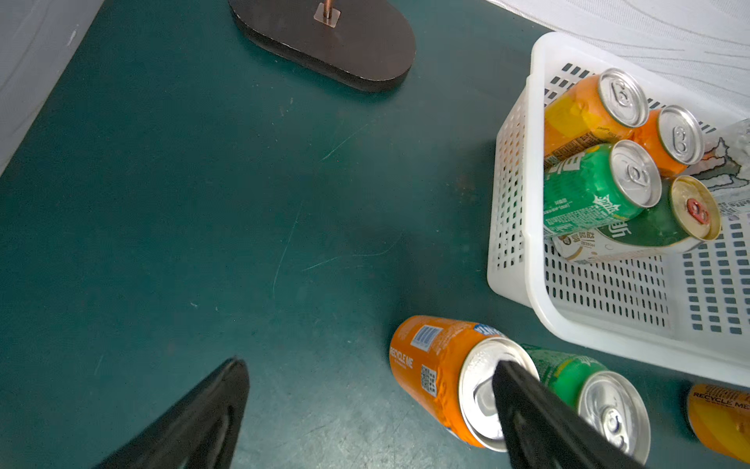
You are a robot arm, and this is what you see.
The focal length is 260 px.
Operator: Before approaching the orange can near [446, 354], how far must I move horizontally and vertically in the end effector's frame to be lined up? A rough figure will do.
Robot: Aligning the claw with the orange can near [446, 354] in the end effector's frame takes 5 cm to the right and 5 cm down.
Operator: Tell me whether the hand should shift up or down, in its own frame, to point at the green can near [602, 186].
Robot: In the tool frame, the vertical direction toward the green can near [602, 186] is up.
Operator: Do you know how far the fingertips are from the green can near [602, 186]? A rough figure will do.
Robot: Roughly 23 cm.
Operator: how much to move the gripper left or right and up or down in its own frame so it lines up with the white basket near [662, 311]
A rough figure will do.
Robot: Move 37 cm to the right and 15 cm down.
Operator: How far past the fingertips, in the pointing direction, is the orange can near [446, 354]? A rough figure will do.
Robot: Estimated 5 cm.
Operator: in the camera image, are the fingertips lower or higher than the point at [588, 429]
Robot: The fingertips are higher in the camera image.
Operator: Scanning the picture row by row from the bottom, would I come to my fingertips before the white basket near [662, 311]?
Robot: Yes.
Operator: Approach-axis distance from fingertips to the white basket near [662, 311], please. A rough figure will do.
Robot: About 18 cm, forward only.
